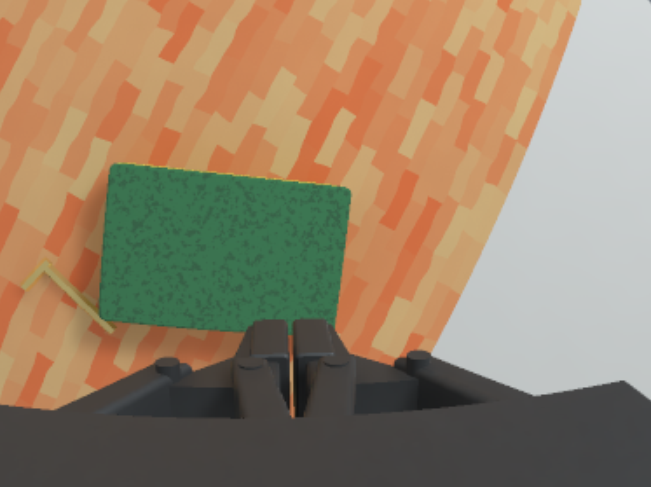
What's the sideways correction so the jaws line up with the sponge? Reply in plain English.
It comes to 2.7 cm left.
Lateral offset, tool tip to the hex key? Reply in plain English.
Probably 9.9 cm left.
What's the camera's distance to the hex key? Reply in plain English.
It's 24.2 cm away.
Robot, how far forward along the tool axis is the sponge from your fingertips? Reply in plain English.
Estimated 11.0 cm.
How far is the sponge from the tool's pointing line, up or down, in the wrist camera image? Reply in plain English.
Roughly 0.3 cm up.
